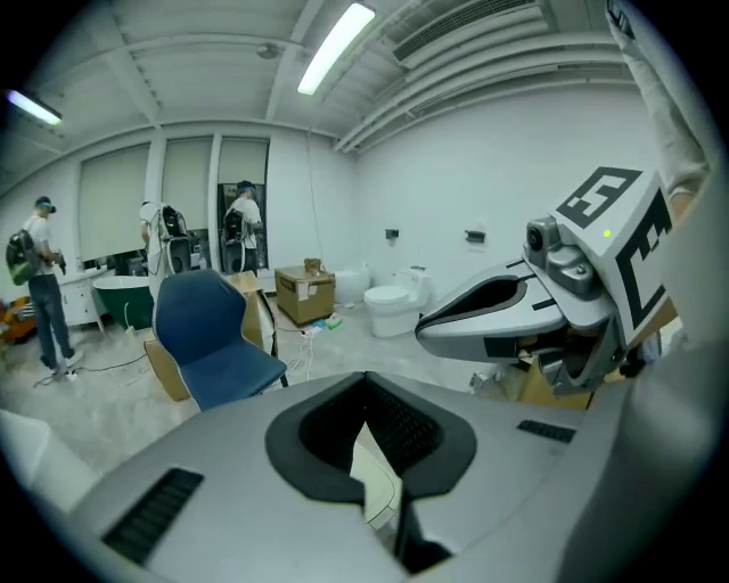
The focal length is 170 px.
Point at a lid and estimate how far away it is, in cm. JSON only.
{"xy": [388, 294], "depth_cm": 172.0}
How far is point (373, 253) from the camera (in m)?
2.826
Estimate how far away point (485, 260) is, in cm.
144.6
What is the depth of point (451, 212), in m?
1.647
